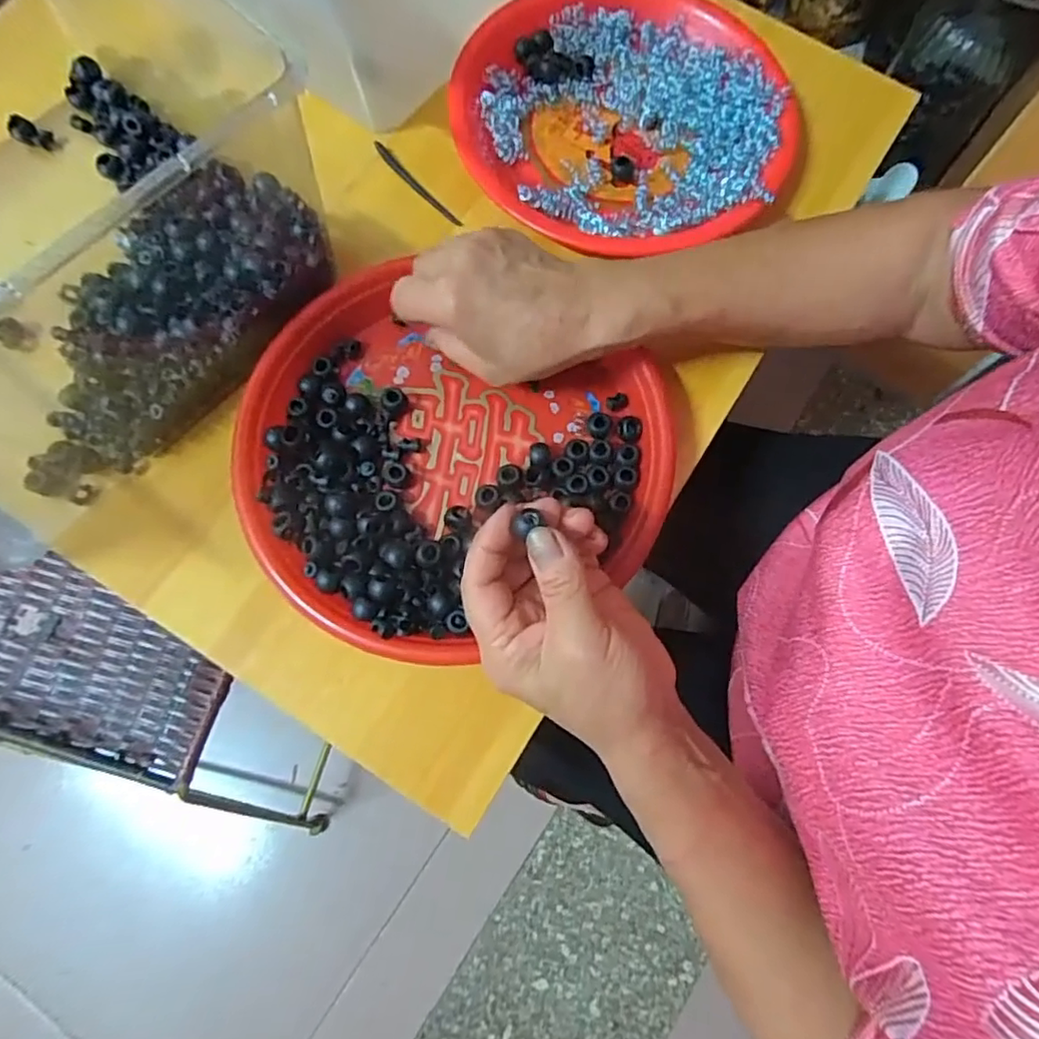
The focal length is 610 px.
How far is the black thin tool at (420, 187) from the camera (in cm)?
41.0
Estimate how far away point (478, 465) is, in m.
0.327
